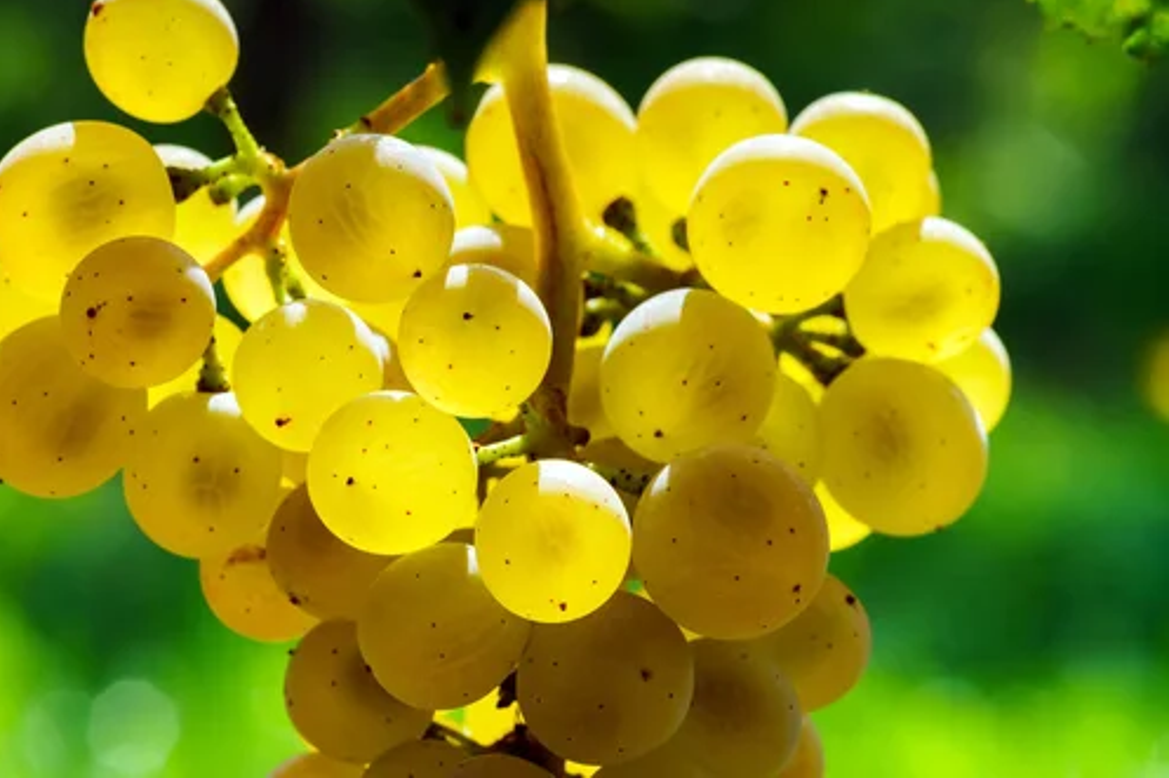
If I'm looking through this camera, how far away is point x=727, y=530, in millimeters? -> about 217mm
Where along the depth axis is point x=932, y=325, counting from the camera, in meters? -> about 0.246m
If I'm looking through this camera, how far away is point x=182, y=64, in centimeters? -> about 24.2cm
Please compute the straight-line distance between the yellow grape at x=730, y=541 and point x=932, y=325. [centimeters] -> about 4.1cm
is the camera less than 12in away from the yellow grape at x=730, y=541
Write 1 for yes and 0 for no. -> 1
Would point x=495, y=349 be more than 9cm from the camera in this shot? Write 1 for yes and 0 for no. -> 1
